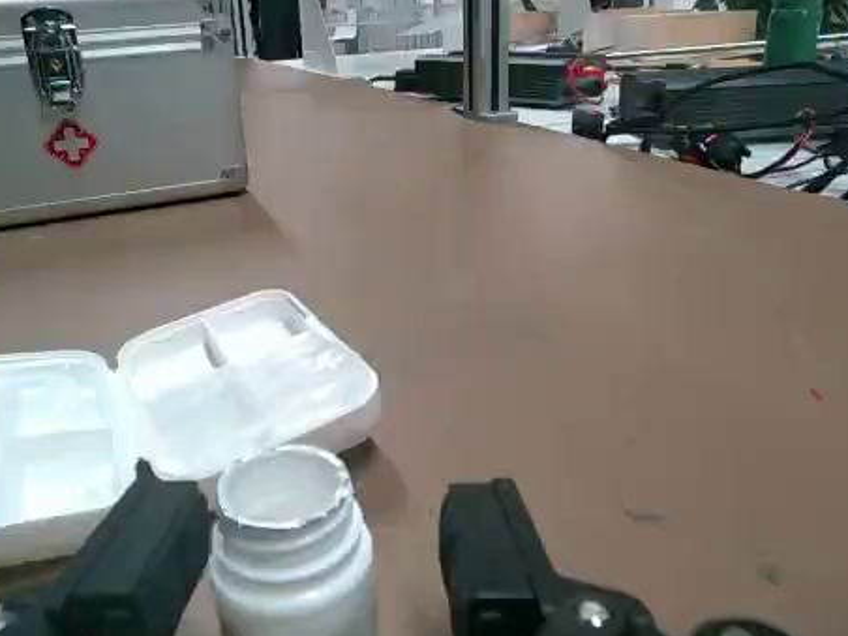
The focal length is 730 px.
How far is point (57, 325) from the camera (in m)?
0.355
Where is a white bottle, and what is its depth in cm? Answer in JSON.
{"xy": [293, 548], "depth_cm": 12.9}
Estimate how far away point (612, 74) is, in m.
1.189
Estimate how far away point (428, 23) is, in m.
1.490
